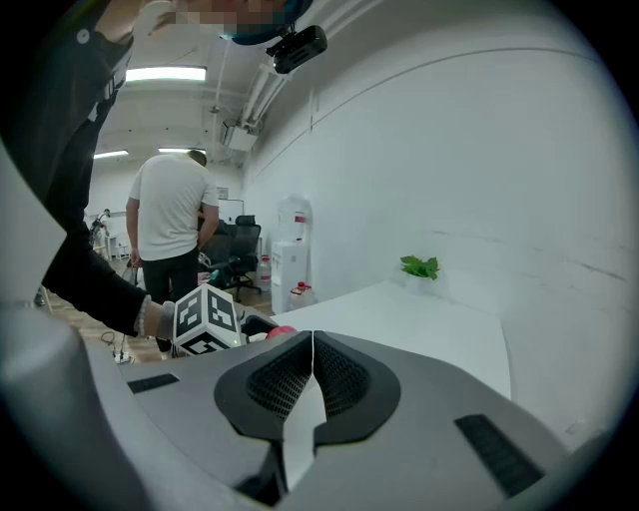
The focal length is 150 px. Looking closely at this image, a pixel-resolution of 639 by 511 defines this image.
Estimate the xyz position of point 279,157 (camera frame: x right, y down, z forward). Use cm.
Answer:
(-61.3, -152.9, 203.0)

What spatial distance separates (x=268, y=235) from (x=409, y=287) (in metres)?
2.43

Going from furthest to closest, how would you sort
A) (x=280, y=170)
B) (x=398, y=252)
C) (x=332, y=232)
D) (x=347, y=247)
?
(x=280, y=170), (x=332, y=232), (x=347, y=247), (x=398, y=252)

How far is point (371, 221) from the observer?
92.8 cm

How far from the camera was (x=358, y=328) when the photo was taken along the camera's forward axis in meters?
0.42

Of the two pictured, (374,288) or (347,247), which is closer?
(374,288)

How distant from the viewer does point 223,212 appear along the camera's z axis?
404.2 centimetres

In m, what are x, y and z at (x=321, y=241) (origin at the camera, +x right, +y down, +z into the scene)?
(0.028, -0.140, 1.367)

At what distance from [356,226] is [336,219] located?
219 mm

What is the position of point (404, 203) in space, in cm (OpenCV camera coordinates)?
(47.4, -29.4, 73.8)

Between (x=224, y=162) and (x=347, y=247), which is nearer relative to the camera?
(x=347, y=247)

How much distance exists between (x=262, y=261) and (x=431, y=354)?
2251 millimetres

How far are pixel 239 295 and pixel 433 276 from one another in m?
2.23

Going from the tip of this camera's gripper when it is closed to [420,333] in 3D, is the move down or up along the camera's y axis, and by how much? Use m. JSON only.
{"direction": "down", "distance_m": 0.184}

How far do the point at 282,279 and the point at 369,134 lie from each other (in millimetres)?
1411

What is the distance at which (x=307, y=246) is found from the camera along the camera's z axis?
1531 millimetres

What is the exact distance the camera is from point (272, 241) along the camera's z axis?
8.037 feet

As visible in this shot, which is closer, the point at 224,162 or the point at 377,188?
the point at 377,188

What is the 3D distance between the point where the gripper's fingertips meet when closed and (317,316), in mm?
394

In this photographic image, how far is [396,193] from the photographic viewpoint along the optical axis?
0.77m

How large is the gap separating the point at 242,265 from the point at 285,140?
191.4 centimetres

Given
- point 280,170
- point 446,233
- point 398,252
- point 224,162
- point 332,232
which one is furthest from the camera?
point 224,162

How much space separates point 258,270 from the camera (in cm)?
218.9

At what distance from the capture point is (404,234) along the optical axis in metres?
0.76

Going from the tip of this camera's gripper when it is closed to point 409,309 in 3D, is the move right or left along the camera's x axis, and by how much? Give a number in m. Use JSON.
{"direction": "right", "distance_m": 0.363}

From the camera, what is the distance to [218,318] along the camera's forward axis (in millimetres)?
162

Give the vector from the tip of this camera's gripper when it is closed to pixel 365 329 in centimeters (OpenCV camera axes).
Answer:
(14.7, 16.6, 30.5)
